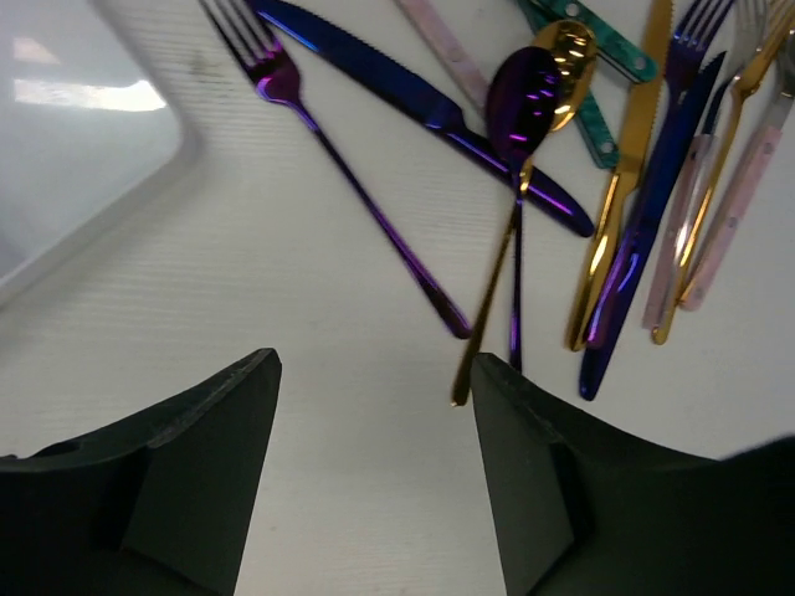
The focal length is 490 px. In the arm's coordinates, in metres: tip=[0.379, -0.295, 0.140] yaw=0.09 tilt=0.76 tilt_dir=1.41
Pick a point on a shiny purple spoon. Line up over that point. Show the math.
Shiny purple spoon: at (526, 86)
Where the gripper would land: (333, 304)
Gap right in the image ≈ 0.085 m
Gap up in the image ≈ 0.106 m
Image right, in the arm's axes = (cos(yaw), sin(yaw)) = (cos(0.09), sin(0.09)) = (0.996, 0.090)
Image up, in the arm's axes = (-sin(yaw), cos(yaw)) = (-0.090, 0.996)
Move = gap right · image right + gap up · image up = 0.085 · (0.996, 0.090) + 0.106 · (-0.090, 0.996) = (0.075, 0.113) m
Target = tip + move = (0.379, -0.295) + (0.075, 0.113) = (0.454, -0.182) m
Length of the move = √(0.075² + 0.113²) = 0.136 m
Lined up to begin with (within 0.02 m)? 0.136 ≥ 0.02, so no
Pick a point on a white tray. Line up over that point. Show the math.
White tray: at (90, 129)
Where the gripper would land: (333, 304)
Gap right in the image ≈ -0.112 m
Gap up in the image ≈ 0.084 m
Image right, in the arm's axes = (cos(yaw), sin(yaw)) = (cos(0.09), sin(0.09)) = (0.996, 0.090)
Image up, in the arm's axes = (-sin(yaw), cos(yaw)) = (-0.090, 0.996)
Move = gap right · image right + gap up · image up = -0.112 · (0.996, 0.090) + 0.084 · (-0.090, 0.996) = (-0.119, 0.074) m
Target = tip + move = (0.379, -0.295) + (-0.119, 0.074) = (0.260, -0.221) m
Length of the move = √((-0.119)² + 0.074²) = 0.140 m
Lined up to begin with (within 0.02 m)? 0.140 ≥ 0.02, so no
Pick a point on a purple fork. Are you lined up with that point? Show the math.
Purple fork: at (268, 67)
Where the gripper would land: (333, 304)
Gap right in the image ≈ -0.031 m
Gap up in the image ≈ 0.116 m
Image right, in the arm's axes = (cos(yaw), sin(yaw)) = (cos(0.09), sin(0.09)) = (0.996, 0.090)
Image up, in the arm's axes = (-sin(yaw), cos(yaw)) = (-0.090, 0.996)
Move = gap right · image right + gap up · image up = -0.031 · (0.996, 0.090) + 0.116 · (-0.090, 0.996) = (-0.041, 0.113) m
Target = tip + move = (0.379, -0.295) + (-0.041, 0.113) = (0.338, -0.182) m
Length of the move = √((-0.041)² + 0.113²) = 0.120 m
Lined up (within 0.02 m)? 0.120 ≥ 0.02, so no
